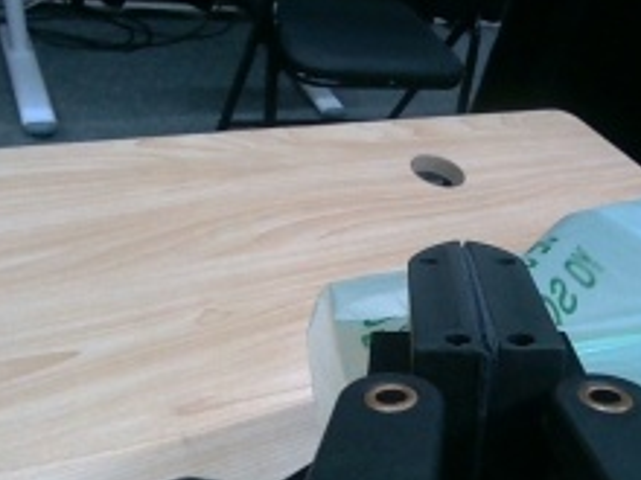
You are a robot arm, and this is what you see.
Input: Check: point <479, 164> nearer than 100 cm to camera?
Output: yes
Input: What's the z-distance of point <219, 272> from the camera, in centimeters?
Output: about 40.8 cm
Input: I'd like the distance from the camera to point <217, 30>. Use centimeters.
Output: about 216.1 cm
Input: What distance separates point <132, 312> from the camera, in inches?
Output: about 14.6 in
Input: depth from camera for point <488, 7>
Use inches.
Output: about 53.9 in
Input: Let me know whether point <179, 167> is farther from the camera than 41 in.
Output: no
